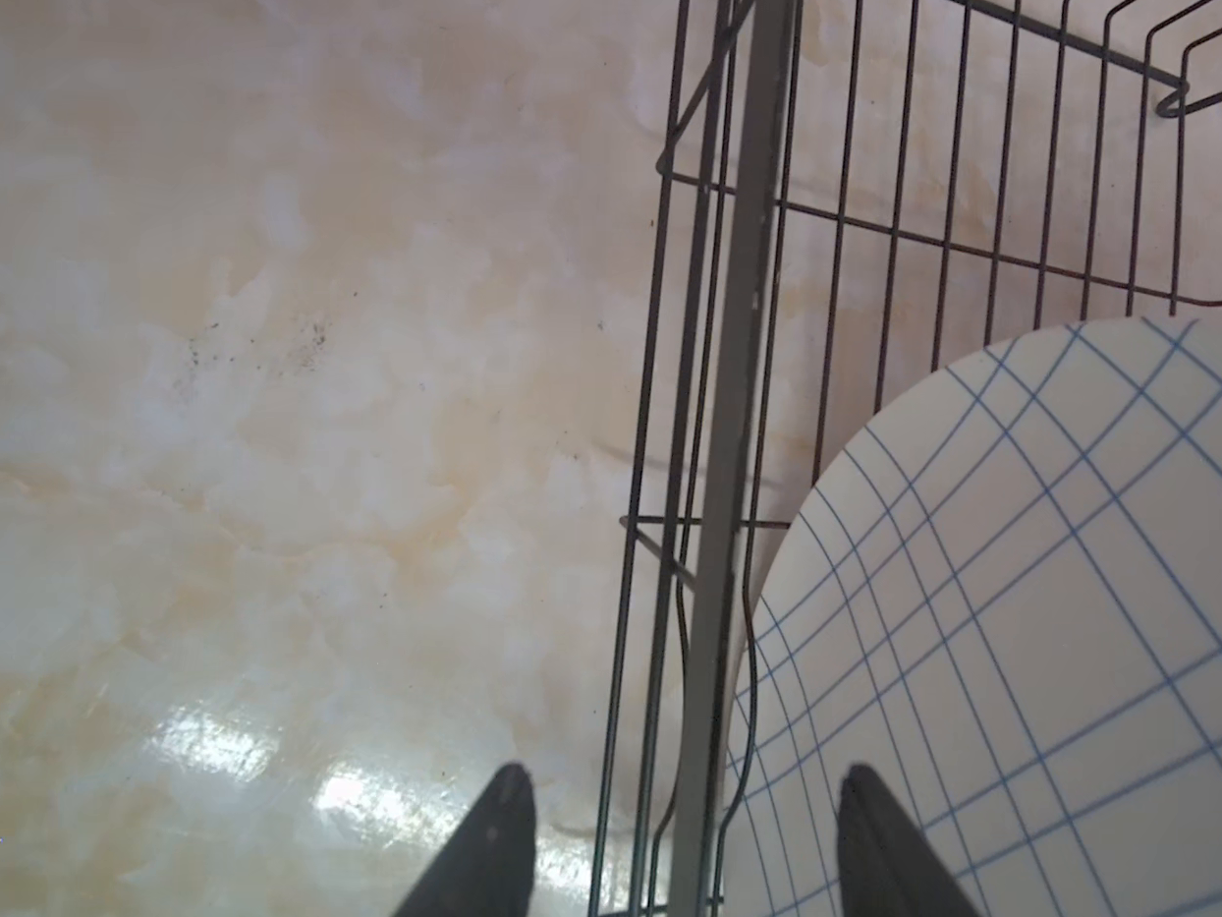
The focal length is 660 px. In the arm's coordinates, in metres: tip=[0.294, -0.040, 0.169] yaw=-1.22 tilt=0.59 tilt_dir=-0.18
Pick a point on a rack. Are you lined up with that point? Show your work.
Rack: pixel (1038, 175)
Where the gripper would land: (660, 784)
Gap right in the picture ≈ 0.238 m
Gap up in the picture ≈ 0.172 m
Picture right, in the arm's axes = (cos(yaw), sin(yaw)) = (cos(-1.22), sin(-1.22)) = (0.344, -0.939)
Picture up, in the arm's axes = (-sin(yaw), cos(yaw)) = (0.939, 0.344)
Move = gap right * picture right + gap up * picture up = 0.238 * (0.344, -0.939) + 0.172 * (0.939, 0.344) = (0.243, -0.164) m
New position = tip + move = (0.294, -0.040) + (0.243, -0.164) = (0.537, -0.204) m
Length of the move = sqrt(0.243^2 + (-0.164)^2) = 0.293 m
Lined up (within 0.02 m)? 0.293 >= 0.02, so no
